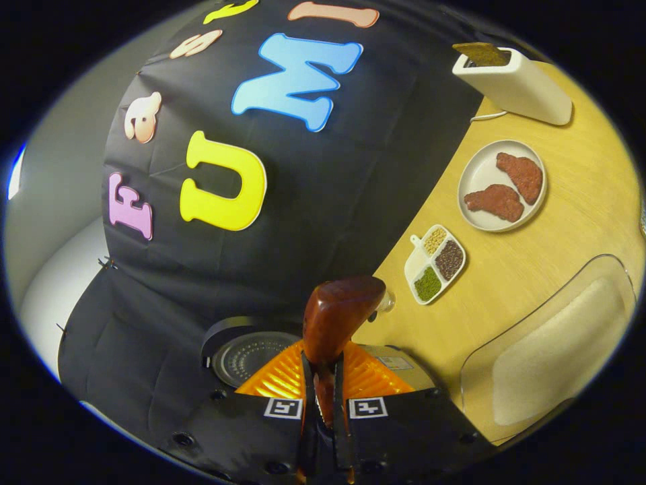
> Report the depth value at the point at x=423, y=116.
453mm
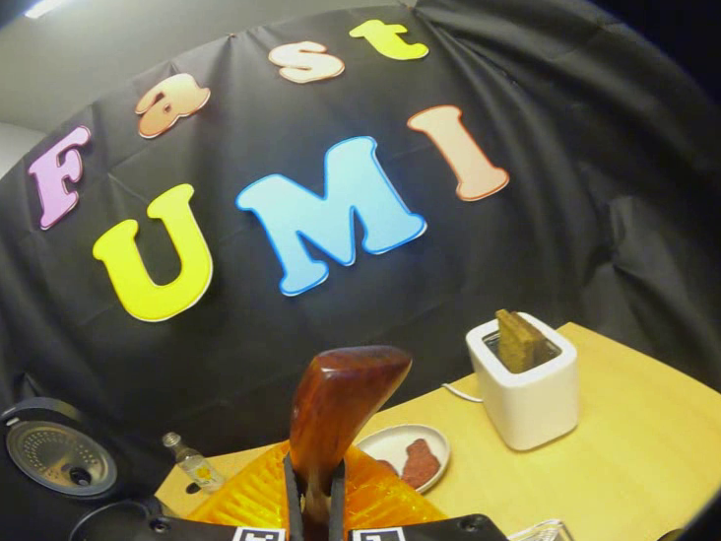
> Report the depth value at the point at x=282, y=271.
712mm
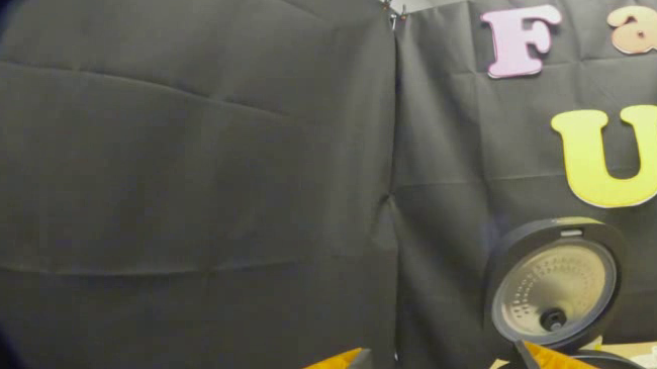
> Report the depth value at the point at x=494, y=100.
920mm
